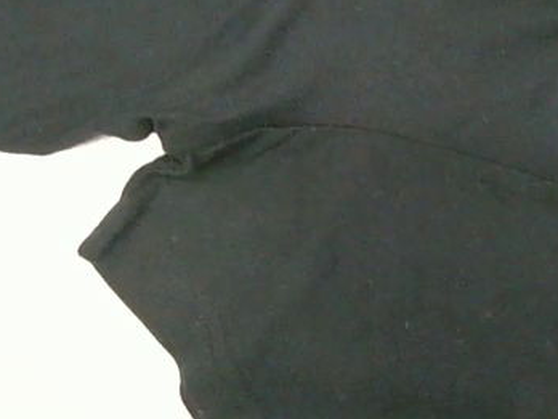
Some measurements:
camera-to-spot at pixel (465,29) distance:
8.7 inches
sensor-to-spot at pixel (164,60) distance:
9.2 inches
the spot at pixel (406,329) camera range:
9.1 inches
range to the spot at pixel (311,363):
9.3 inches
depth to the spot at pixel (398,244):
9.0 inches
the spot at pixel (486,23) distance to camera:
8.7 inches
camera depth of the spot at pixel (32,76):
9.5 inches
